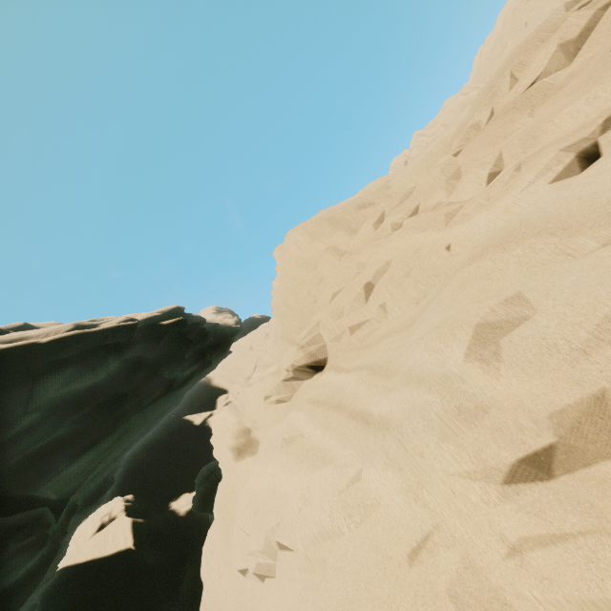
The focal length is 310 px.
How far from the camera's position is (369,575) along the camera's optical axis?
6.93 feet

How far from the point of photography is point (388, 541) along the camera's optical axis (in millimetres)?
2137

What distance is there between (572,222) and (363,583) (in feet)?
9.45

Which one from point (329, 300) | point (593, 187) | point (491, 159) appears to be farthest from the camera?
point (329, 300)

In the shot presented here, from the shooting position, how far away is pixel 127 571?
2739 cm

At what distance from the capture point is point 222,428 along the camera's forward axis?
6227 mm

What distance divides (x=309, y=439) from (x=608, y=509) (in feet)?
8.15

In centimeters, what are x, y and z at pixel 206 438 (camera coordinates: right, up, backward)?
(-1805, -2433, -5581)

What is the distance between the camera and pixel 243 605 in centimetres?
381

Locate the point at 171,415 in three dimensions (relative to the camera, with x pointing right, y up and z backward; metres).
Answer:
(-26.49, -21.78, -60.34)

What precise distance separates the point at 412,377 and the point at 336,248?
366 cm

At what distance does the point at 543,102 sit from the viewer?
353cm

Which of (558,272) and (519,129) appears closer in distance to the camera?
(558,272)

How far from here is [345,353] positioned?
4.36 meters

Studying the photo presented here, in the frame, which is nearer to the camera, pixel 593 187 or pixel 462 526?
pixel 462 526

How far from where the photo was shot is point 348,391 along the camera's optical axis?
319cm

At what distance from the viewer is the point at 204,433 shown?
184ft

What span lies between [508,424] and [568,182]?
220cm

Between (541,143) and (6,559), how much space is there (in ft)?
61.2

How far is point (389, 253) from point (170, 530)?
44263 mm

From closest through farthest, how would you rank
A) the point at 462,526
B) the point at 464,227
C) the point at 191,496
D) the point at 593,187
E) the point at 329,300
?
the point at 462,526
the point at 593,187
the point at 464,227
the point at 329,300
the point at 191,496

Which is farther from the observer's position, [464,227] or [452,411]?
[464,227]

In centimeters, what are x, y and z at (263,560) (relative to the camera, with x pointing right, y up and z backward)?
(-48, -286, -342)
